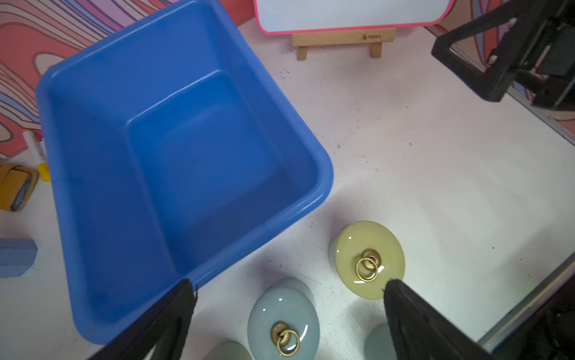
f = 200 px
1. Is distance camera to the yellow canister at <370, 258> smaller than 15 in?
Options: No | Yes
Yes
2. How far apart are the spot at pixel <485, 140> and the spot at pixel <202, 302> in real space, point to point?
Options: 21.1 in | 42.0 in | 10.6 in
21.1 in
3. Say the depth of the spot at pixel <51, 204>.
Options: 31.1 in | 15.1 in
15.1 in
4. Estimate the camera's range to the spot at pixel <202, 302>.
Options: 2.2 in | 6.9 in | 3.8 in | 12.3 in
12.3 in
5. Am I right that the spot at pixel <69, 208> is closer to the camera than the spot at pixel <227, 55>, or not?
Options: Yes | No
Yes
